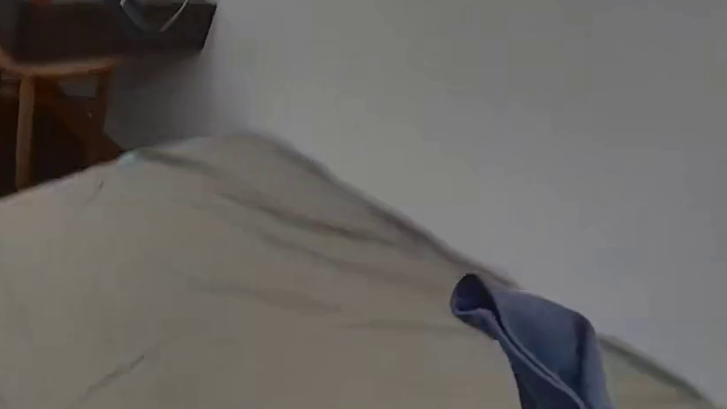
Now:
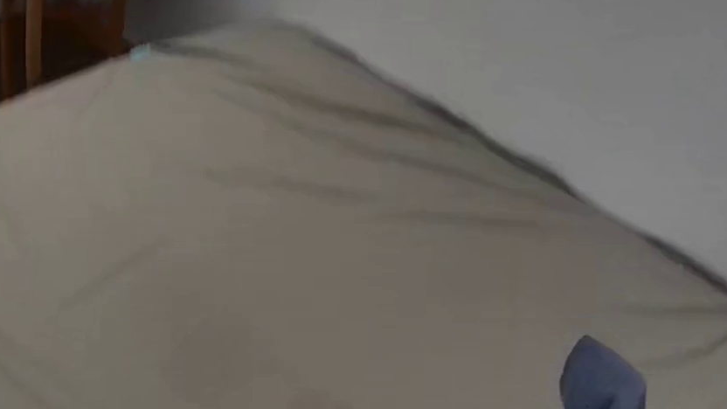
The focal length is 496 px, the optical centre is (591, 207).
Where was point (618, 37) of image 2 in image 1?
[562, 156]
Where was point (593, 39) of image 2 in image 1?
[540, 159]
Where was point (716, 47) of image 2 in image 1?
[651, 163]
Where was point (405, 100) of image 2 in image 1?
[371, 213]
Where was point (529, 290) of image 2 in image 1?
[487, 390]
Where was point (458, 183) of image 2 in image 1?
[420, 293]
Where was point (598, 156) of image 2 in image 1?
[547, 264]
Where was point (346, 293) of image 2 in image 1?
[327, 396]
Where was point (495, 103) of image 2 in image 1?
[453, 216]
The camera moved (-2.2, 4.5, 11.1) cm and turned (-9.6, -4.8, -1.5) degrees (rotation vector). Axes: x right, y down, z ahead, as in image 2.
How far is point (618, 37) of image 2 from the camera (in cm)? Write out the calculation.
Match in image 1: (562, 156)
Lens distortion: too large to triangulate
Estimated depth: about 93.9 cm
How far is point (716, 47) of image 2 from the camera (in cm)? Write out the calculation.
Match in image 1: (651, 163)
Lens distortion: too large to triangulate
Estimated depth: about 91.5 cm
